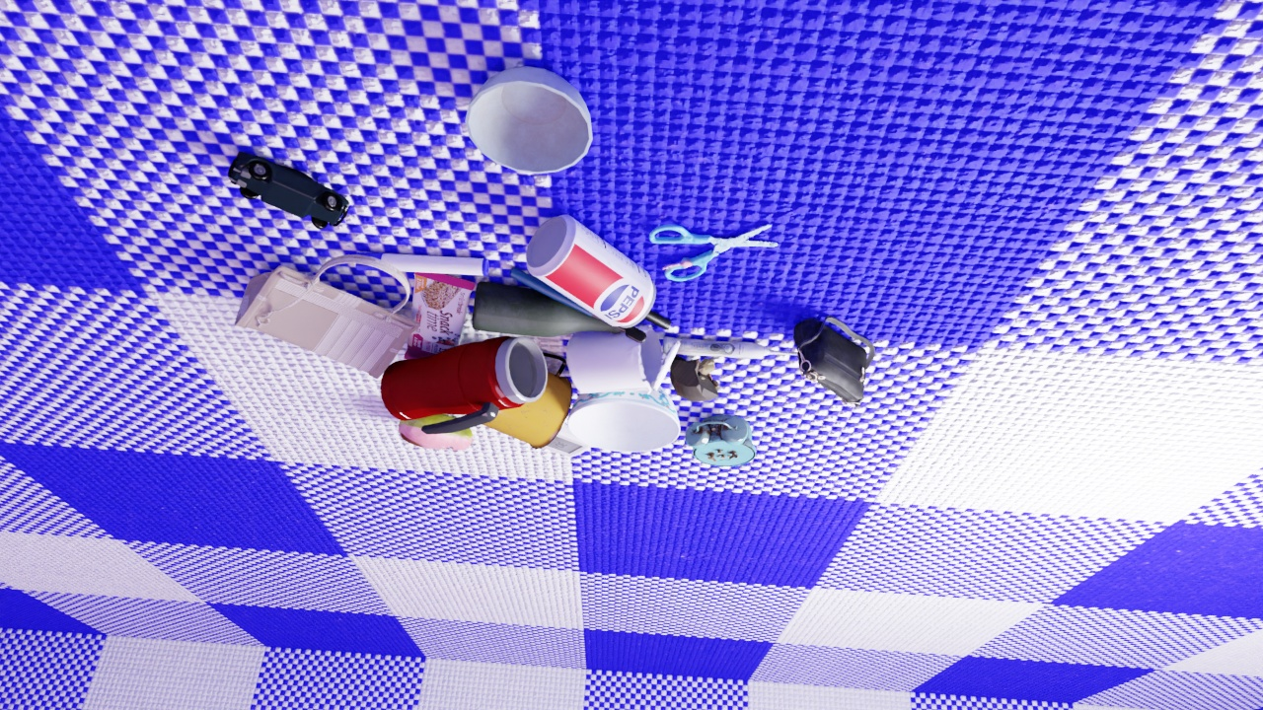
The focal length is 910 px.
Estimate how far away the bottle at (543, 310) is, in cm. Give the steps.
Edge pixels: (472, 311), (621, 329)
Actual span parallel to the image plane: about 17.0 cm
Apparent span = sqrt((621 - 472)^2 + (329 - 311)^2) = 150 px
Distance from the camera = focal length * actual span / apparent span = 910 * 17.0 / 150 = 103.1 cm
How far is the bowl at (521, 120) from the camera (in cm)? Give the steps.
Edge pixels: (466, 120), (591, 120)
Actual span parallel to the image plane: about 10.6 cm
Apparent span = 591 - 466 = 125 px
Distance from the camera = focal length * actual span / apparent span = 910 * 10.6 / 125 = 77.2 cm
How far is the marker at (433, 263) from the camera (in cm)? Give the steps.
Edge pixels: (365, 254), (485, 260)
Actual span parallel to the image plane: about 13.0 cm
Apparent span = sqrt((485 - 365)^2 + (260 - 254)^2) = 120 px
Distance from the camera = focal length * actual span / apparent span = 910 * 13.0 / 120 = 98.6 cm
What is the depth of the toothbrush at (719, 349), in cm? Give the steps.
Edge pixels: (665, 345), (777, 351)
Actual span parallel to the image plane: about 13.6 cm
Apparent span = sqrt((777 - 665)^2 + (351 - 345)^2) = 112 px
Distance from the camera = focal length * actual span / apparent span = 910 * 13.6 / 112 = 110.5 cm
